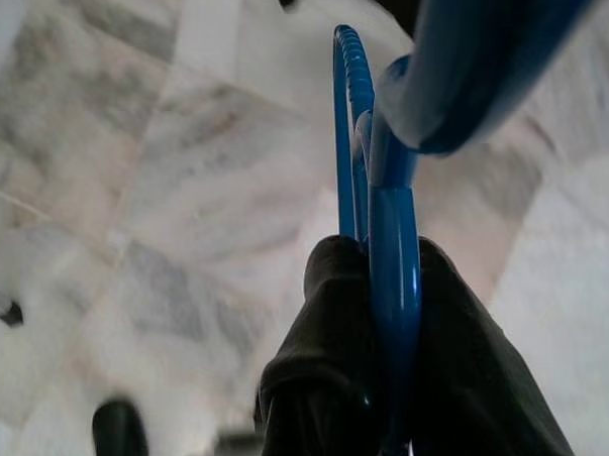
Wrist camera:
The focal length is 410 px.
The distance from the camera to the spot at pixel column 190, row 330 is 659 mm.
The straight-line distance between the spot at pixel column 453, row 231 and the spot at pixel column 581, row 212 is 213 mm.
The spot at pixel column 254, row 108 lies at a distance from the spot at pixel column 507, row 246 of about 490 mm.
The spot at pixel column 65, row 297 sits 681 mm from the camera.
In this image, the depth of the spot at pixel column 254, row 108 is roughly 721 mm.
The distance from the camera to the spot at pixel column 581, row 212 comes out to 661 mm.
